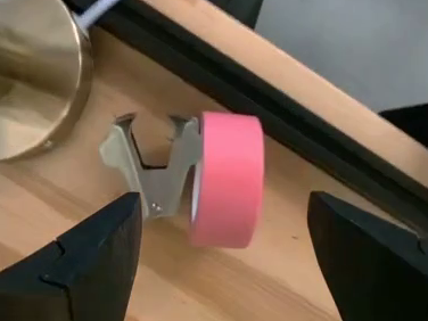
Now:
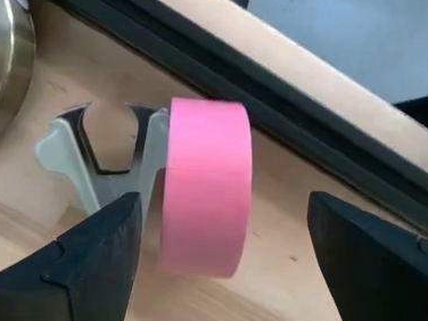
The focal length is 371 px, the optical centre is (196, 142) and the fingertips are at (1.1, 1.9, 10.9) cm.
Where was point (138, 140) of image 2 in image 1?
[174, 143]
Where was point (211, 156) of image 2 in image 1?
[236, 158]
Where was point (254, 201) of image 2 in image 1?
[265, 193]
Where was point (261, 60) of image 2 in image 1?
[273, 80]
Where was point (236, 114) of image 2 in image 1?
[252, 125]
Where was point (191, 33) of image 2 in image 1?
[216, 58]
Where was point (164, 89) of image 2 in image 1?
[193, 101]
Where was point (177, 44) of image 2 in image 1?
[206, 68]
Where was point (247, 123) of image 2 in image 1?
[261, 132]
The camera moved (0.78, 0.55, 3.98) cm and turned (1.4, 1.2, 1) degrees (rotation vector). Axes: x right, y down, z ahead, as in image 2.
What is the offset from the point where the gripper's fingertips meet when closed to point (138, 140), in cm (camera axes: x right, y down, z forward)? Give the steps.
Match in image 1: (174, 143)
Lens distortion: small
With the camera's turn undone = (174, 143) rotated by (-1.4, -1.2, -1) degrees = (166, 153)
Parallax in x = 166 - 138 = 28 px
Pixels from centre = 166 - 196 = -30 px
Depth = (focal length · move right - pixels from centre · move ahead) / parallax = (371 · 0.78 - (-30) · 3.98) / 28 = (289.38 - (-119.4)) / 28 = 408.78 / 28 = 14.6 cm
Right of the camera = (x - centre x) · depth / focal length = (138 - 196) · 14.6 / 371 = -2.3 cm
Down from the camera = (y - centre y) · depth / focal length = (140 - 142) · 14.6 / 371 = -0.1 cm
From the fingertips = (right, down, depth) - fingertips = (-2.3, -0.1, 14.6) - (1.1, 1.9, 10.9) = (-3.4, -2.0, 3.7) cm
Is that point where the fingertips would close? no
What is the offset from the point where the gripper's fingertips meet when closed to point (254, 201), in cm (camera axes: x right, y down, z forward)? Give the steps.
Match in image 1: (265, 193)
Lens distortion: small
With the camera's turn undone = (265, 193) rotated by (-1.4, -1.2, -1) degrees = (258, 201)
Parallax in x = 258 - 254 = 4 px, too small to triangulate
Depth ≈ 16.2 cm
Right of the camera = (x - centre x) · depth / focal length = (254 - 196) · 16.2 / 371 = 2.5 cm
Down from the camera = (y - centre y) · depth / focal length = (201 - 142) · 16.2 / 371 = 2.6 cm
From the fingertips = (right, down, depth) - fingertips = (2.5, 2.6, 16.2) - (1.1, 1.9, 10.9) = (1.4, 0.7, 5.3) cm
Is that point where the fingertips would close? no
